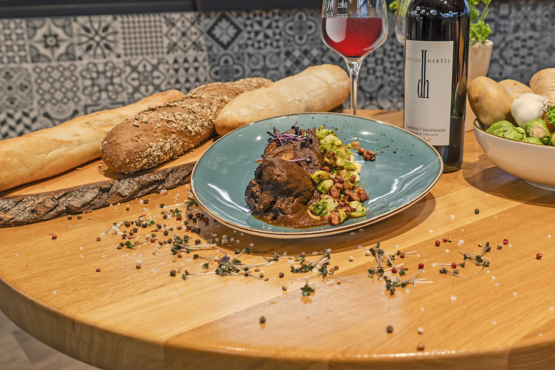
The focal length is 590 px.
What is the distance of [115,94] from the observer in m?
3.04

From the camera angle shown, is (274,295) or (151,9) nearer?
(274,295)

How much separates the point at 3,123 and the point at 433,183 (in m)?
2.58

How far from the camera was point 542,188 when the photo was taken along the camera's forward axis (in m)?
1.02

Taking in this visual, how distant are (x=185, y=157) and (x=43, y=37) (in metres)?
1.94

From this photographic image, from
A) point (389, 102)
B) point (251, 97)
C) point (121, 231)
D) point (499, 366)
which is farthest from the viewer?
point (389, 102)

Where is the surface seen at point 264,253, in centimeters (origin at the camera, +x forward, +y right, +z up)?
(83, -2, -10)

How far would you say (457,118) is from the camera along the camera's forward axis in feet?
3.52

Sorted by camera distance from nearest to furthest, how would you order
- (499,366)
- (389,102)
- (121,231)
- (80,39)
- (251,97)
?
1. (499,366)
2. (121,231)
3. (251,97)
4. (80,39)
5. (389,102)

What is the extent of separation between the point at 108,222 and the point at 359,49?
1.95 feet

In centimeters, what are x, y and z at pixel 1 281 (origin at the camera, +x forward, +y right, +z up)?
(80, -36, -13)

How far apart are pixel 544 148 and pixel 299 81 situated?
0.76m

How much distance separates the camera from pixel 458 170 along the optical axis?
1144mm

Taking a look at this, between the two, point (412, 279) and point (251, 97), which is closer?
point (412, 279)

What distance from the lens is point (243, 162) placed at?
103 cm

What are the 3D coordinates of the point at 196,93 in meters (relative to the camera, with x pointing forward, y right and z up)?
(1.56, -0.21, 0.24)

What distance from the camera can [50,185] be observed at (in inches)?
43.2

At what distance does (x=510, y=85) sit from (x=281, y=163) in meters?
0.57

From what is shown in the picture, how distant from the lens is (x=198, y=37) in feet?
10.1

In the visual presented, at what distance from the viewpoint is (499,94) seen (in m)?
1.08

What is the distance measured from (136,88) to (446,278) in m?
2.59

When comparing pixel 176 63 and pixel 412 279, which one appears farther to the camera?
pixel 176 63

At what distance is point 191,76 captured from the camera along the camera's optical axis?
3141 mm
